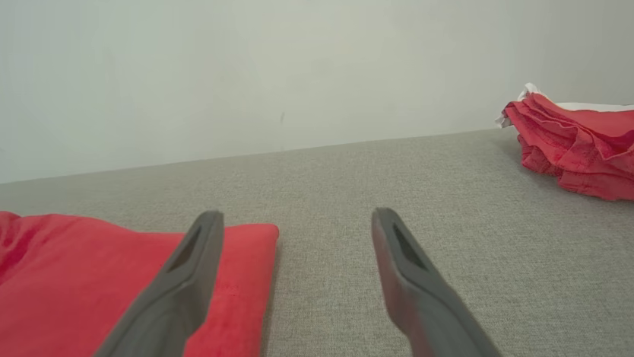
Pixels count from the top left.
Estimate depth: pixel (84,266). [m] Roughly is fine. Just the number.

0.23

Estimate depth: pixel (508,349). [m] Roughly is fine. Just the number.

0.19

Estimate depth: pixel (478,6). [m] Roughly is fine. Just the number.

0.57

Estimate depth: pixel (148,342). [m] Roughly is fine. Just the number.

0.07

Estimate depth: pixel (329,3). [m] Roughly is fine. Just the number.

0.58

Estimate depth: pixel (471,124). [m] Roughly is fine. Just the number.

0.63

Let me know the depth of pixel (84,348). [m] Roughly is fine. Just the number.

0.19

